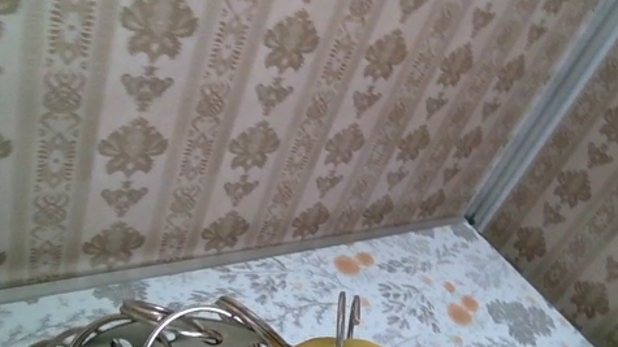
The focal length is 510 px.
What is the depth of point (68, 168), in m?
0.487
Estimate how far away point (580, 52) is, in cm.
85.4
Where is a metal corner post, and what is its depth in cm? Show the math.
Position in the image: (586, 50)
Edge pixels: (584, 30), (611, 49)
Apparent size = sqrt((611 - 584)^2 + (49 - 30)^2) = 33 px
Real size ≈ 5.3 cm
Distance from the camera = focal length * real size / apparent size = 510 * 5.3 / 33 = 81.9 cm
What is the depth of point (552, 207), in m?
0.929
